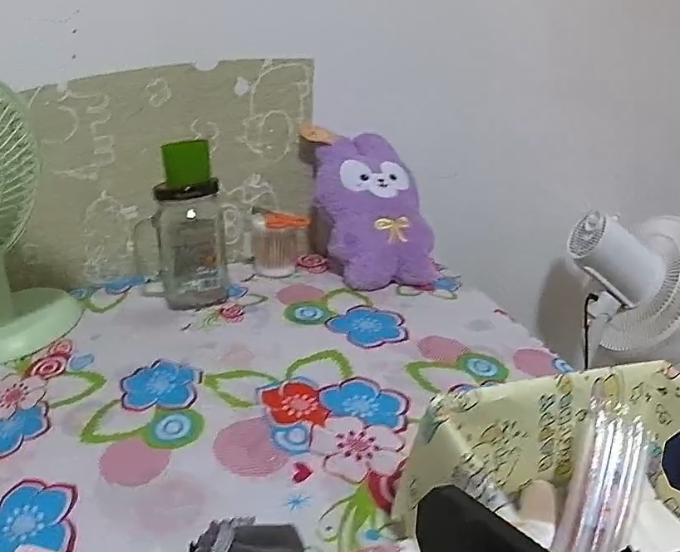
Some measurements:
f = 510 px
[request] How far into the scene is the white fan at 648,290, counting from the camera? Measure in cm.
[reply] Approximately 73.2 centimetres
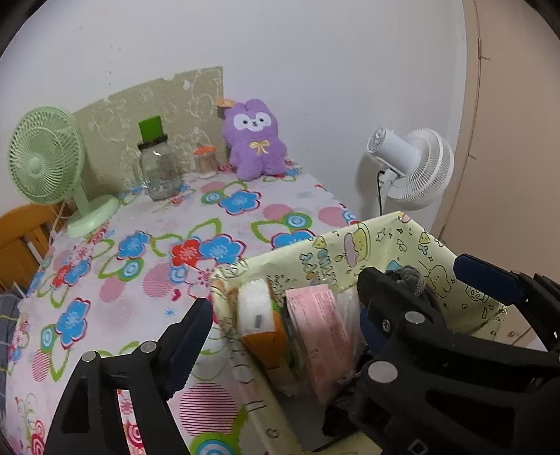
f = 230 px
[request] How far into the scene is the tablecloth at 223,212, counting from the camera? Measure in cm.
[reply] Approximately 40.9 centimetres
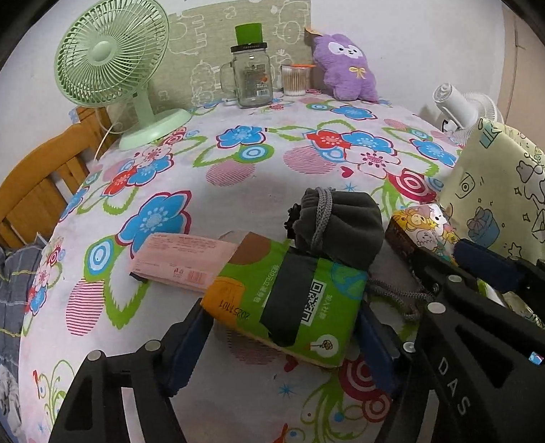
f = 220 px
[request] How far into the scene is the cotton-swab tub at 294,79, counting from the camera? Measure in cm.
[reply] Approximately 43.6 centimetres
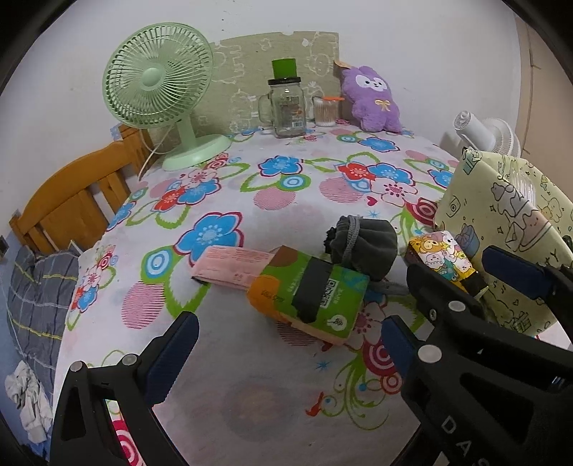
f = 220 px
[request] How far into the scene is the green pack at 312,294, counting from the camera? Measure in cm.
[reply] Approximately 14.0 centimetres
